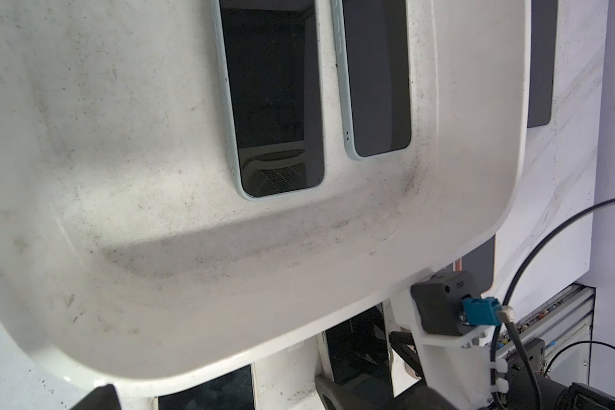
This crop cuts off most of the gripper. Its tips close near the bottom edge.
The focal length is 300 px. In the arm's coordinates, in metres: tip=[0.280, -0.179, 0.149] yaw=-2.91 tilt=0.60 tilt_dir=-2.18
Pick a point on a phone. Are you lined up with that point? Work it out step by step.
Phone: pixel (263, 3)
Going straight down, the gripper lands at: (197, 313)
Offset right in the image: about 0.054 m
Offset up in the image: about 0.185 m
Image right, in the arm's axes = (cos(yaw), sin(yaw)) = (cos(-2.91), sin(-2.91)) = (-0.973, -0.230)
Image up, in the arm's axes = (-sin(yaw), cos(yaw)) = (0.230, -0.973)
Move = offset right * image right + offset up * image up = 0.054 * (-0.973, -0.230) + 0.185 * (0.230, -0.973) = (-0.010, -0.192) m
Goal = tip + move = (0.280, -0.179) + (-0.010, -0.192) = (0.270, -0.371) m
Distance to move = sqrt((-0.010)^2 + (-0.192)^2) = 0.192 m
Lined up (within 0.02 m)? 0.192 >= 0.02, so no
